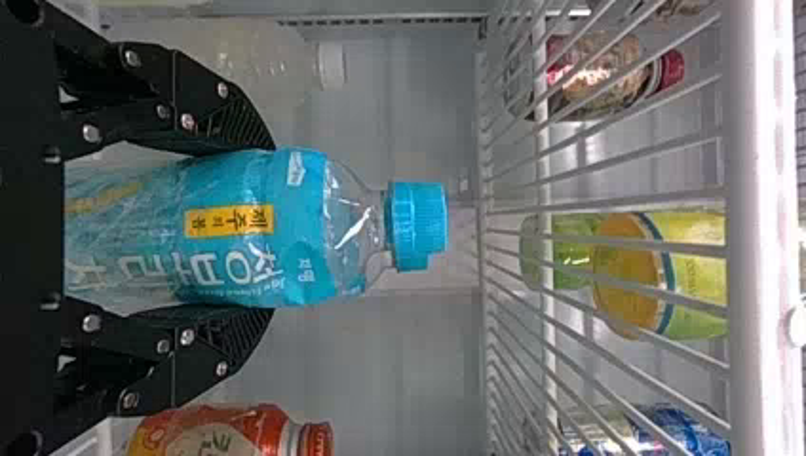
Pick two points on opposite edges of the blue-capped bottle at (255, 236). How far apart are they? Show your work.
Actual size: about 6.0 cm
Endpoints: (253, 151), (258, 307)
Apparent size = sqrt((258 - 253)^2 + (307 - 151)^2) = 156 px
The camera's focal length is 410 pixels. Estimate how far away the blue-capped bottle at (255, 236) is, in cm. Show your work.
Distance from the camera = focal length * actual size / apparent size = 410 * 6.0 / 156 = 15.8 cm
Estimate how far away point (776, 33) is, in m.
0.100
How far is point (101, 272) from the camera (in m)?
0.151
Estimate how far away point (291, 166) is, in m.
0.154
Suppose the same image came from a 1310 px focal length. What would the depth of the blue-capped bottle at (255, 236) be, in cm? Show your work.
Distance from the camera = focal length * actual size / apparent size = 1310 * 6.0 / 156 = 50.4 cm
